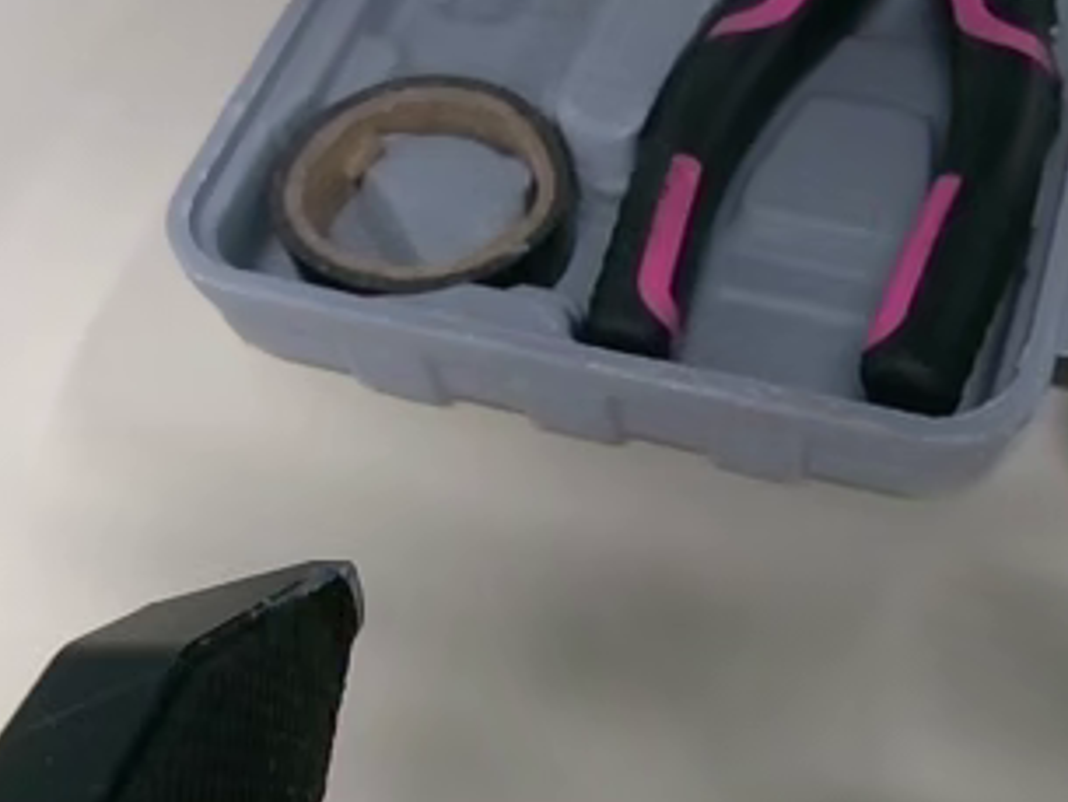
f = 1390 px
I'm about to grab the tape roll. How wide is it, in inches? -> About 1.7 inches
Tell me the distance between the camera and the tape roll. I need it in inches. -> About 7.8 inches
